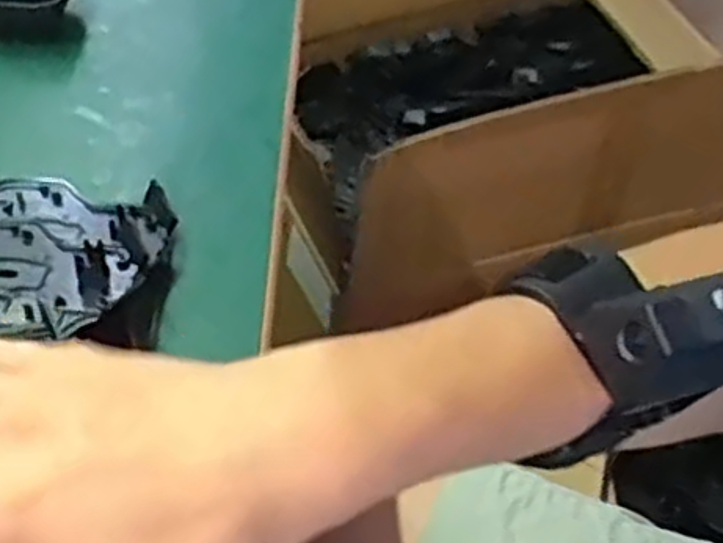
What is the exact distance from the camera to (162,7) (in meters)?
0.592

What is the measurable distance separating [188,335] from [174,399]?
0.502 feet

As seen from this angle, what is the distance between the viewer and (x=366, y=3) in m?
1.403

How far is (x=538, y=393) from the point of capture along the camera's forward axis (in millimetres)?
325

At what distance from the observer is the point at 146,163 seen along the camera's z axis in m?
0.505

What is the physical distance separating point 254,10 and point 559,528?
335 mm

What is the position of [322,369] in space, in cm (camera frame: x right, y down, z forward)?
(-1.3, 2.9, 29.3)

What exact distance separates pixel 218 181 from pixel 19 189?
0.099m

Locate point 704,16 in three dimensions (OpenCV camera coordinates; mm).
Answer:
(659, -491, 2136)

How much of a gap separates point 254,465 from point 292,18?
35.8 cm

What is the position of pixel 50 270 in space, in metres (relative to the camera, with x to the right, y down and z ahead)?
(-0.140, 0.000, 0.432)

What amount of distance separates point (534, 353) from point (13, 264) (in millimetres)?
240

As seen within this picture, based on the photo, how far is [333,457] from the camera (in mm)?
281

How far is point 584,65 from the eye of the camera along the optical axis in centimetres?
117.4

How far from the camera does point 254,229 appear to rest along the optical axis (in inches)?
19.07

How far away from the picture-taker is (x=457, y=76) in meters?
1.133

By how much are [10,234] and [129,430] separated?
0.212 meters

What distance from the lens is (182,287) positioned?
0.458m
